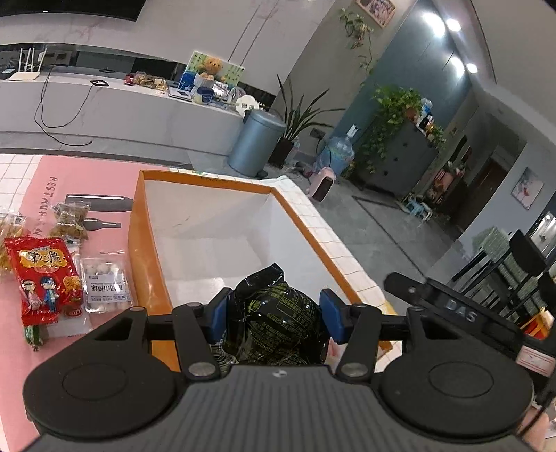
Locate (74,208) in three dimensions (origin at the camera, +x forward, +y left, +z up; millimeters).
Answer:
(260, 268, 32)

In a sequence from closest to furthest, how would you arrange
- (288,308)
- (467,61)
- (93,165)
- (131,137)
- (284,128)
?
(288,308)
(93,165)
(131,137)
(284,128)
(467,61)

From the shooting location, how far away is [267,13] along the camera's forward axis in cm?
126.9

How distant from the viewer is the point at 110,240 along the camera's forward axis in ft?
0.987

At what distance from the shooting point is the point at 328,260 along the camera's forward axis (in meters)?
0.323

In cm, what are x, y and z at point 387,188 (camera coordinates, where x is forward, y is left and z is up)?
(292.6, -130.4, 54.1)

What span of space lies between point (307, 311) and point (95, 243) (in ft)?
0.990

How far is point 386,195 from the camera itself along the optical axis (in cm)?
324.8

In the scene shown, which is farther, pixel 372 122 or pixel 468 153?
pixel 468 153

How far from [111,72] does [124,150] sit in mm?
640

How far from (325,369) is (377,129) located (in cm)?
277.6

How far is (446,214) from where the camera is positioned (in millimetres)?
4292

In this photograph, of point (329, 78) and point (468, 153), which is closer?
point (329, 78)

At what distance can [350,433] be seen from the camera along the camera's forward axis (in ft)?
0.136

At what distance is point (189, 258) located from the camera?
1.162ft

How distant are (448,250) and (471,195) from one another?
2218 mm

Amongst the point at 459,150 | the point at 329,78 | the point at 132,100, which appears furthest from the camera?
the point at 459,150

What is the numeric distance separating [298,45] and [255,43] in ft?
1.139

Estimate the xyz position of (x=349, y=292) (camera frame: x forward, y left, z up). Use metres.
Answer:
(0.299, -0.083, -0.071)

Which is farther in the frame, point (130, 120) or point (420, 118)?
point (420, 118)

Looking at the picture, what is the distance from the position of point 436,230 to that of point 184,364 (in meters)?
4.165

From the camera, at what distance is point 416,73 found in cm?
214.2

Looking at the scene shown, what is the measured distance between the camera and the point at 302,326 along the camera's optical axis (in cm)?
12.2
